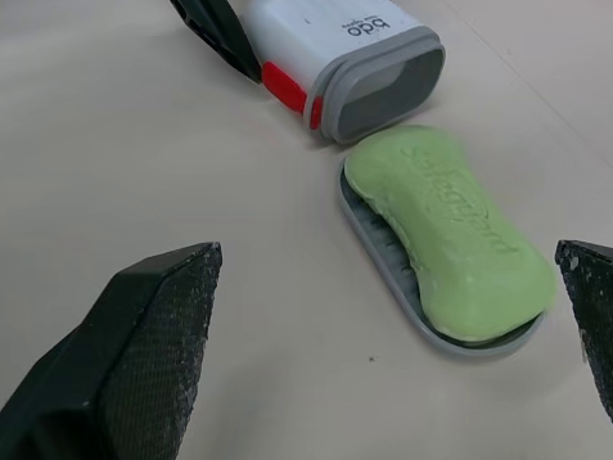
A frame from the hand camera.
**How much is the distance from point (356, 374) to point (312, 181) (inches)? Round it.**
That's roughly 4 inches.

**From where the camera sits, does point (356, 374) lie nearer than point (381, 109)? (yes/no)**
Yes

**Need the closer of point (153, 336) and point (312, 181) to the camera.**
Should be point (153, 336).

